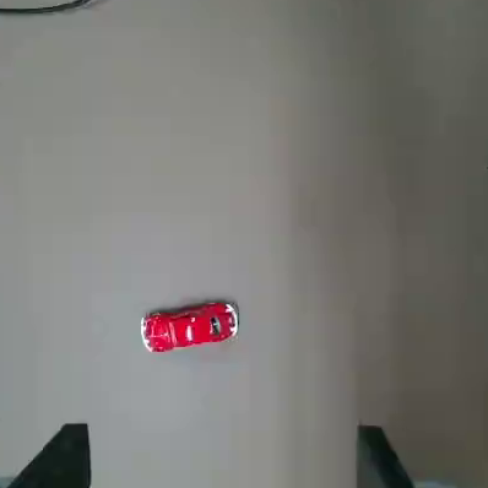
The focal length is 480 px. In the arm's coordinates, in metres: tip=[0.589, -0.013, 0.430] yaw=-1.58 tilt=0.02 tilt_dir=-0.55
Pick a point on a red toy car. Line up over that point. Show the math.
Red toy car: at (209, 323)
Going straight down, the gripper lands at: (246, 283)
Gap right in the picture ≈ -0.045 m
Gap up in the picture ≈ -0.044 m
Picture right, in the arm's axes = (cos(yaw), sin(yaw)) = (cos(-1.58), sin(-1.58)) = (-0.009, -1.000)
Picture up, in the arm's axes = (-sin(yaw), cos(yaw)) = (1.000, -0.009)
Move = gap right × picture right + gap up × picture up = -0.045 × (-0.009, -1.000) + (-0.044) × (1.000, -0.009) = (-0.044, 0.045) m
Target = tip + move = (0.589, -0.013) + (-0.044, 0.045) = (0.545, 0.032) m
Distance to move = √((-0.044)² + 0.045²) = 0.063 m
Lined up before moving (within 0.02 m)? 0.063 ≥ 0.02, so no
